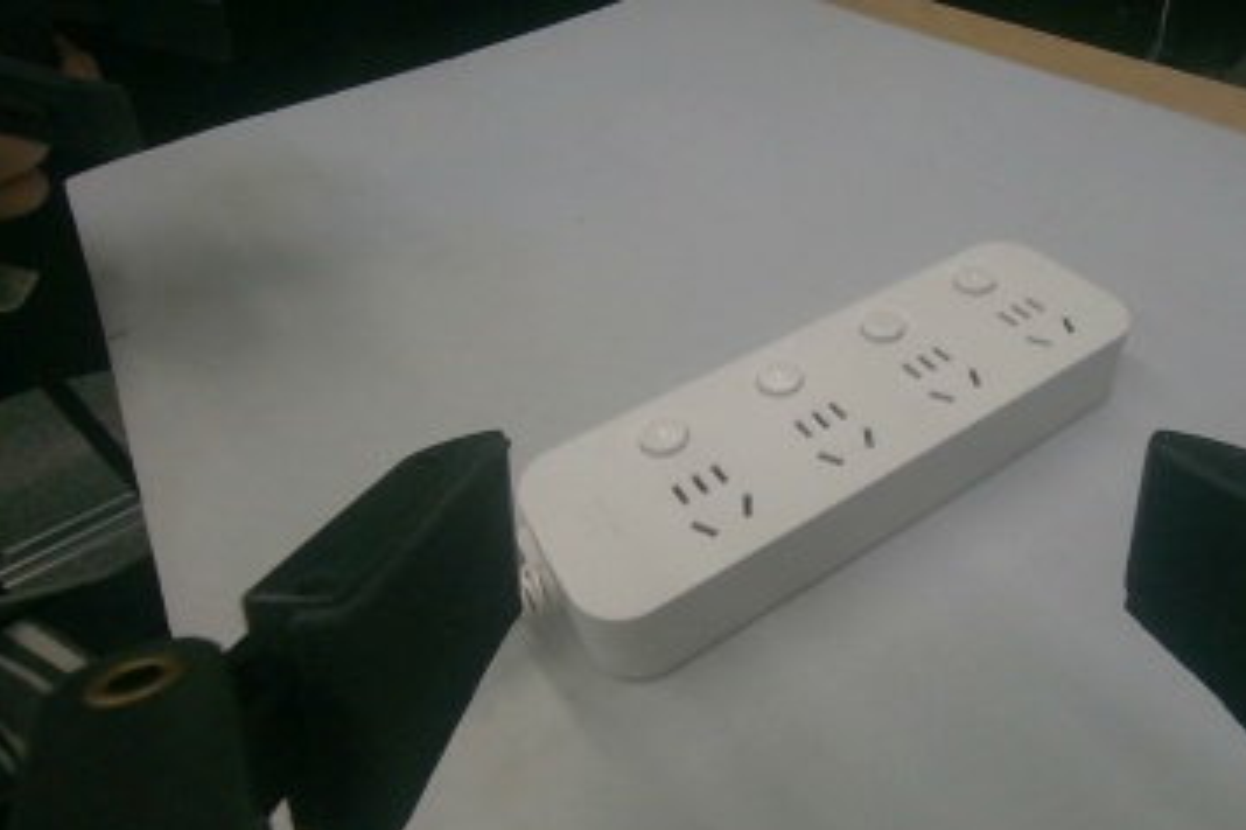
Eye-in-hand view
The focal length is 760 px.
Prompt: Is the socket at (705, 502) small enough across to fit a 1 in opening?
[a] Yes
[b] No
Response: [b] No

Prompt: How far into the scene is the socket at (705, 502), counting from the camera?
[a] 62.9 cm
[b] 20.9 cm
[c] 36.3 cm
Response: [b] 20.9 cm

